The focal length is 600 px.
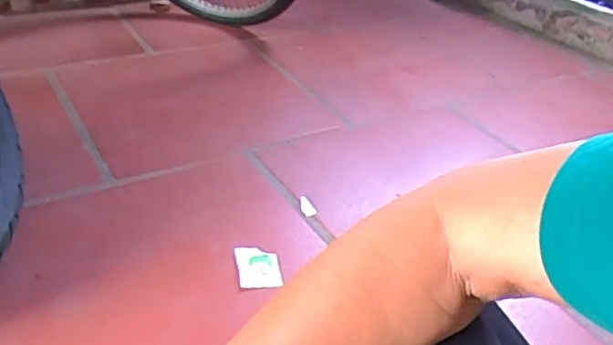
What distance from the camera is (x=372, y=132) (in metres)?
1.279

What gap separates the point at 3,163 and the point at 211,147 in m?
0.374

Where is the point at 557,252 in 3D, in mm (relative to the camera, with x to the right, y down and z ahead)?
(101, 32, 242)

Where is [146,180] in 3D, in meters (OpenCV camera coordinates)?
(-0.273, 0.013, 1.023)

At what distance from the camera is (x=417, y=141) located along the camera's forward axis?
1281 millimetres

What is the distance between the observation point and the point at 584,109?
5.230 ft

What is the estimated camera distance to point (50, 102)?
1168 mm

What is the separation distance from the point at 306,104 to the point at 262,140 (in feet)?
0.547

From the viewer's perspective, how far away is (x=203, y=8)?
62.32 inches

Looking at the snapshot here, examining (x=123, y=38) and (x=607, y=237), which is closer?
(x=607, y=237)

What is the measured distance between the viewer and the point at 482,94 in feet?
4.942

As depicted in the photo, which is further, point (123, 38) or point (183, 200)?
point (123, 38)

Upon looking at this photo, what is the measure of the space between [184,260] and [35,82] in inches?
24.30

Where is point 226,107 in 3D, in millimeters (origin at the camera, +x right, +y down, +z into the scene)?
(-165, -135, 1241)

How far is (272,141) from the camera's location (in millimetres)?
1184

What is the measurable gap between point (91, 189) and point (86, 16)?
0.707 meters

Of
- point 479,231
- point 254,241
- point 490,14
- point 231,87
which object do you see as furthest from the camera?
point 490,14

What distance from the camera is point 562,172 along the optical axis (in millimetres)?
254

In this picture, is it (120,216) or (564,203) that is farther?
(120,216)

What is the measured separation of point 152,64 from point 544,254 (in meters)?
1.259

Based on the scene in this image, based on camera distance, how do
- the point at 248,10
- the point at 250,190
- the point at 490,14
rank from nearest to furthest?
the point at 250,190
the point at 248,10
the point at 490,14

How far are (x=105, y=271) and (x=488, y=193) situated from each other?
0.680m

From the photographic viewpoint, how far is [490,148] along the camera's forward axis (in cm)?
133.9
